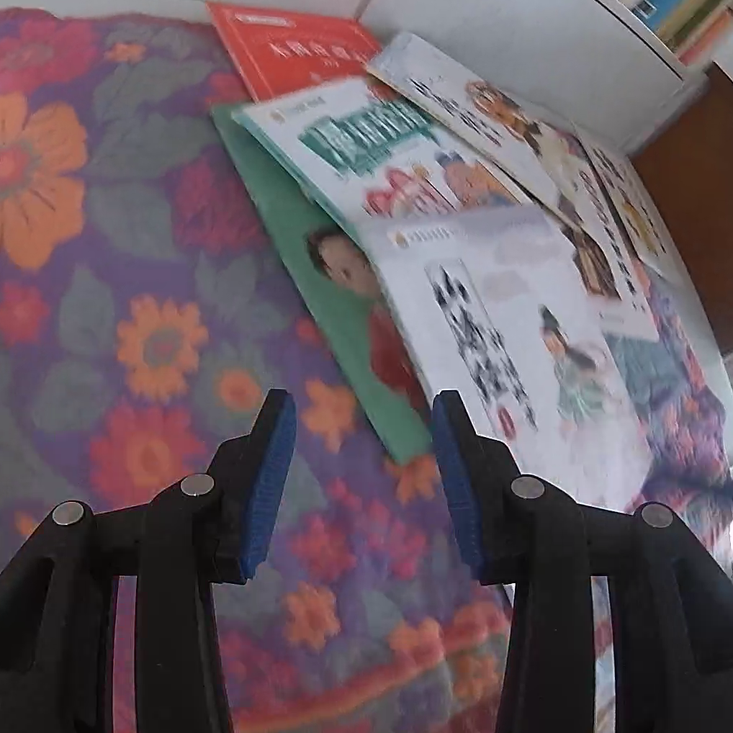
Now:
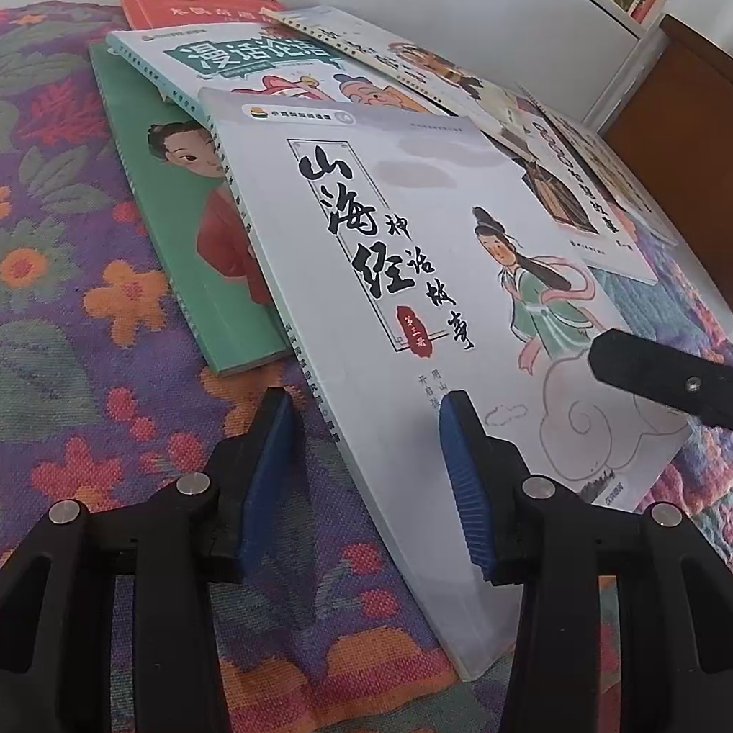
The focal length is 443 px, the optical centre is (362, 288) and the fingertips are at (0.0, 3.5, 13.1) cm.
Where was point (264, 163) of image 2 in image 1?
[414, 295]
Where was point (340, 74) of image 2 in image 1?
[441, 154]
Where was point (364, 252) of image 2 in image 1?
[480, 368]
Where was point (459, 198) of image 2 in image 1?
[531, 301]
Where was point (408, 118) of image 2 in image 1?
[498, 218]
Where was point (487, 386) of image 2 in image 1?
[539, 454]
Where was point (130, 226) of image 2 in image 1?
[316, 346]
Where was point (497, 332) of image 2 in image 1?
[550, 413]
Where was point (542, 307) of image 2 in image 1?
[577, 389]
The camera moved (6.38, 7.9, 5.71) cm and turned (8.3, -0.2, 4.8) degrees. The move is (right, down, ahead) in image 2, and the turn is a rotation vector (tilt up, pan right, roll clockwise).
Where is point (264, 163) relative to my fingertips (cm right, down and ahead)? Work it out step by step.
In image 1: (414, 295)
Lens distortion: small
With the camera's turn undone = (414, 295) rotated by (-8.3, 0.2, -4.8) degrees = (419, 355)
Disparity in y = 355 - 163 = 192 px
Pixels from centre = 355 - 288 = 67 px
Depth = (focal length * move down - pixels from centre * move ahead) / disparity = (443 * 7.9 - 67 * 5.71) / 192 = (3499.7 - 382.57) / 192 = 3117.13 / 192 = 16.2 cm
Right of the camera: about -3.7 cm
Down from the camera: about -4.8 cm
Offset = (right, down, depth) - fingertips = (-3.7, -4.8, 16.2) - (0.0, 3.5, 13.1) = (-3.7, -8.3, 3.1) cm
Between the fingers? no
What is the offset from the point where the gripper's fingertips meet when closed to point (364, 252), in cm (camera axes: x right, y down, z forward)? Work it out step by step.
In image 1: (480, 368)
Lens distortion: small
With the camera's turn undone = (480, 368) rotated by (-8.3, 0.2, -4.8) degrees = (495, 426)
Disparity in y = 426 - 252 = 174 px
Pixels from centre = 426 - 288 = 138 px
Depth = (focal length * move down - pixels from centre * move ahead) / disparity = (443 * 7.9 - 138 * 5.71) / 174 = (3499.7 - 787.98) / 174 = 2711.72 / 174 = 15.6 cm
Right of the camera = (x - centre x) * depth / focal length = (364 - 362) * 15.6 / 443 = 0.1 cm
Down from the camera = (y - centre y) * depth / focal length = (252 - 288) * 15.6 / 443 = -1.3 cm
Offset = (right, down, depth) - fingertips = (0.1, -1.3, 15.6) - (0.0, 3.5, 13.1) = (0.1, -4.8, 2.5) cm
Between the fingers? no
